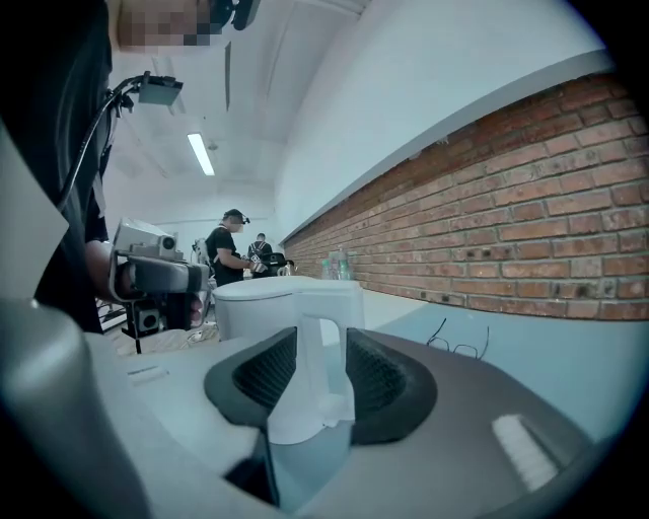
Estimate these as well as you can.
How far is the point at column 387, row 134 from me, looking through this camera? 0.560 meters.
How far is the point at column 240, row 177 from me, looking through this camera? 3.307 meters.
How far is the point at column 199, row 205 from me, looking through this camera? 3.075 meters.
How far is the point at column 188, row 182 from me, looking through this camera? 2.908 meters.
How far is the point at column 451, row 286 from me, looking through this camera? 0.484 meters.
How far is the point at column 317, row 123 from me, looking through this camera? 1.185 meters.
